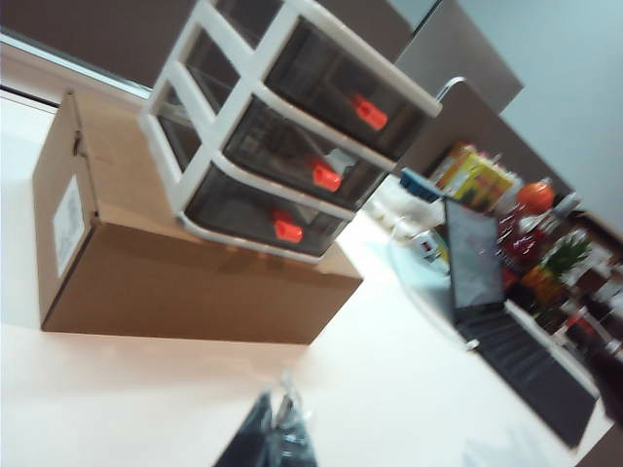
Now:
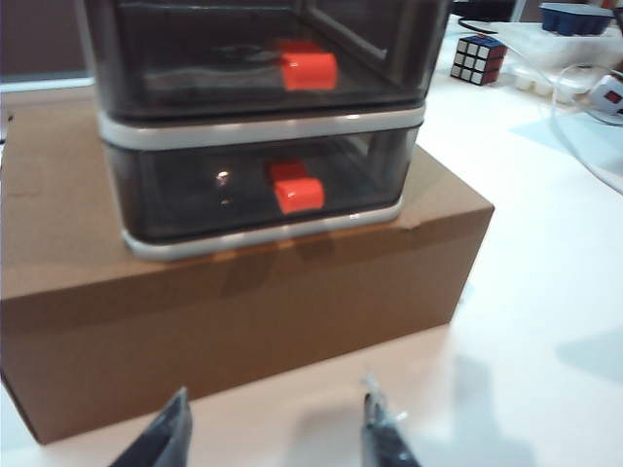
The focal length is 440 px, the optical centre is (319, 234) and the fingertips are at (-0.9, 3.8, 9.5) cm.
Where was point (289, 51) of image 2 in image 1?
[318, 163]
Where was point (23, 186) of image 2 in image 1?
[102, 154]
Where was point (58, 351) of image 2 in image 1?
[115, 267]
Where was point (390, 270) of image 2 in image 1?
[299, 295]
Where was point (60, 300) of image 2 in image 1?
[143, 237]
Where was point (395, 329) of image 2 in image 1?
[281, 335]
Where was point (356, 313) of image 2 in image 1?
[269, 315]
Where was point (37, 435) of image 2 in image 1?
[46, 321]
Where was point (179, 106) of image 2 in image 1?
[258, 165]
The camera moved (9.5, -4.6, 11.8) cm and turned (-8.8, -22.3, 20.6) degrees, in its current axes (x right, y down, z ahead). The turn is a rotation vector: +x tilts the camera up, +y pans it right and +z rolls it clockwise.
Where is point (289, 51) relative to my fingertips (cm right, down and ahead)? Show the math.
In image 1: (318, 163)
Lens distortion: small
Corrected for the turn = (318, 163) rotated by (8.8, 22.3, -20.6) degrees = (456, 57)
Parallax in x = 456 - 289 = 167 px
Pixels from centre = 456 - 319 = 137 px
Depth = (focal length * move right - pixels from centre * move ahead) / parallax = (440 * 9.5 - 137 * 11.8) / 167 = (4180 - 1616.6) / 167 = 2563.4 / 167 = 15.3 cm
Right of the camera = (x - centre x) * depth / focal length = (289 - 319) * 15.3 / 440 = -1.0 cm
Down from the camera = (y - centre y) * depth / focal length = (51 - 234) * 15.3 / 440 = -6.4 cm
From the fingertips = (right, down, depth) - fingertips = (-1.0, -6.4, 15.3) - (-0.9, 3.8, 9.5) = (-0.1, -10.2, 5.8) cm
Between the fingers? no
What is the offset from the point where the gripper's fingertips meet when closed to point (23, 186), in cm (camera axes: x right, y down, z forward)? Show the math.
In image 1: (102, 154)
Lens distortion: small
Corrected for the turn = (102, 154) rotated by (8.8, 22.3, -20.6) degrees = (259, 142)
Parallax in x = 259 - 23 = 236 px
Pixels from centre = 259 - 319 = -60 px
Depth = (focal length * move right - pixels from centre * move ahead) / parallax = (440 * 9.5 - (-60) * 11.8) / 236 = (4180 - (-708)) / 236 = 4888 / 236 = 20.7 cm
Right of the camera = (x - centre x) * depth / focal length = (23 - 319) * 20.7 / 440 = -13.9 cm
Down from the camera = (y - centre y) * depth / focal length = (186 - 234) * 20.7 / 440 = -2.3 cm
From the fingertips = (right, down, depth) - fingertips = (-13.9, -2.3, 20.7) - (-0.9, 3.8, 9.5) = (-13.0, -6.1, 11.2) cm
Between the fingers? no
